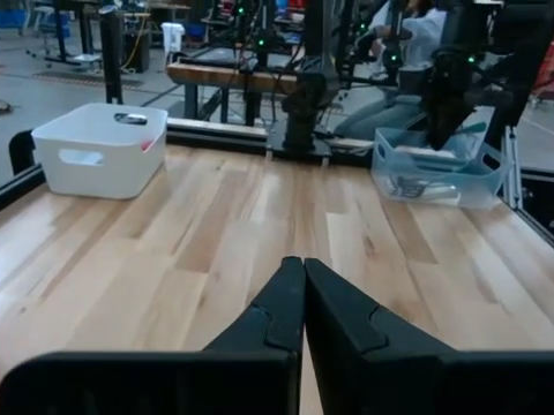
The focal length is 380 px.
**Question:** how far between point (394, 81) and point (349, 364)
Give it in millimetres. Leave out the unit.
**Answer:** 1728

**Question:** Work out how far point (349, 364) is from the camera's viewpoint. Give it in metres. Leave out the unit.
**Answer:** 0.065

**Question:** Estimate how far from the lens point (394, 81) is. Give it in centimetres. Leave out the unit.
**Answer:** 161.9

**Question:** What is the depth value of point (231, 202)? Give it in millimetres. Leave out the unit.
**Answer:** 534

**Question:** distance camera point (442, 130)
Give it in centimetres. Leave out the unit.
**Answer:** 57.4

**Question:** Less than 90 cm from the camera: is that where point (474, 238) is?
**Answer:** yes

